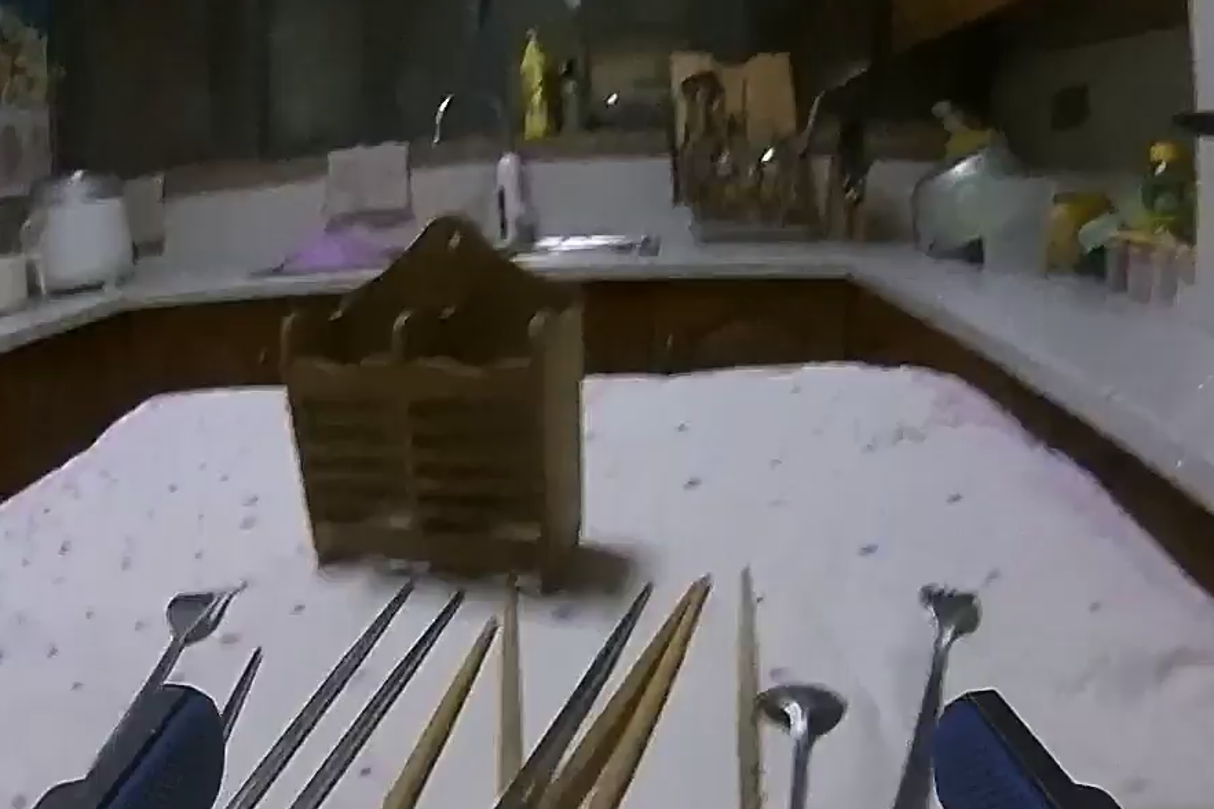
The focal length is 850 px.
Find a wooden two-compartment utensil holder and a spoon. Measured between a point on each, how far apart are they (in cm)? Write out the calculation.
Wooden two-compartment utensil holder: at (432, 392), depth ≈ 40.6 cm
Spoon: at (807, 709), depth ≈ 31.3 cm
Offset across the image ≈ 20.5 cm
Depth offset = 40.6 - 31.3 = 9.3 cm
Distance = √(offset across the image² + depth offset²) = √(20.5² + 9.3²) = 22.5 cm
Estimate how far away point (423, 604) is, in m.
0.41
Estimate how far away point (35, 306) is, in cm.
153.7
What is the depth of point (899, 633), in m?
0.36
